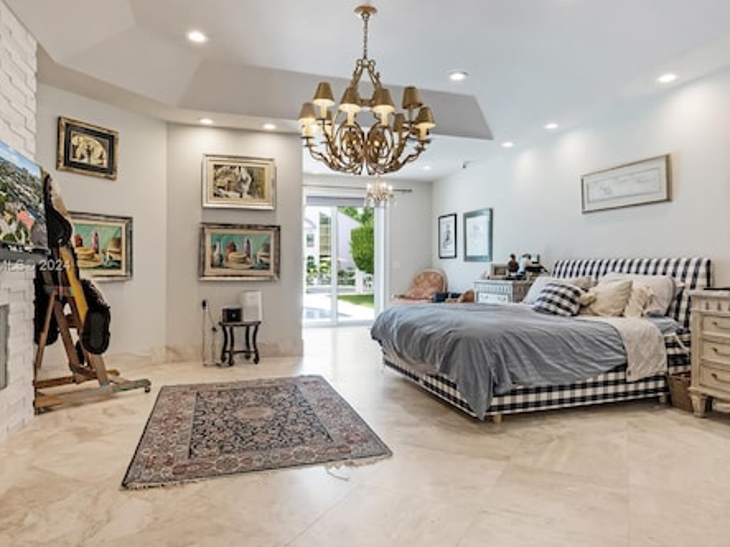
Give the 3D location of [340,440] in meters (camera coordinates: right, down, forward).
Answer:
(-0.14, 0.99, 2.99)

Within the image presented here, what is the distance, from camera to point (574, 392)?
3475 mm

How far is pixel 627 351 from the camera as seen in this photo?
350 centimetres

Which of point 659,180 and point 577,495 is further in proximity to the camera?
point 659,180

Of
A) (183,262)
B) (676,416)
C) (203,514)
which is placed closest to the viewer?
(203,514)

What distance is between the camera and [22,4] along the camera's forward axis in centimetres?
310

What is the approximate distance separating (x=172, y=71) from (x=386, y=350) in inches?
125

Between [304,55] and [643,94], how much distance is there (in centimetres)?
315

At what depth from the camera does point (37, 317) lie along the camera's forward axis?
148 inches

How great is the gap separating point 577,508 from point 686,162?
3.45 meters

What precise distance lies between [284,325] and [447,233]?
3.66 m

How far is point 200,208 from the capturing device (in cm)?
564

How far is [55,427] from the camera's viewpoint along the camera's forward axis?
3386 millimetres

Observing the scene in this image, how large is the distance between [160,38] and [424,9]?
2153 millimetres

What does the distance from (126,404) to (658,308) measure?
4.30 m

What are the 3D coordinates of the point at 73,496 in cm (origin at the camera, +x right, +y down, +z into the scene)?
(-132, 102, 236)

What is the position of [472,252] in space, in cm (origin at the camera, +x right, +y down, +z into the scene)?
(166, -32, 765)

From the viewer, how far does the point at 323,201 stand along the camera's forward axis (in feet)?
28.0

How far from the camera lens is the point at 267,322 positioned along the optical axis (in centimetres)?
587

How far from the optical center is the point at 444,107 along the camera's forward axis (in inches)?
213

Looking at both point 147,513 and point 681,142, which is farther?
point 681,142

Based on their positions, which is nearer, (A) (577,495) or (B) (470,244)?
(A) (577,495)

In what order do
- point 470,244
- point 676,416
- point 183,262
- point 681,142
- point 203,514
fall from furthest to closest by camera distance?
1. point 470,244
2. point 183,262
3. point 681,142
4. point 676,416
5. point 203,514
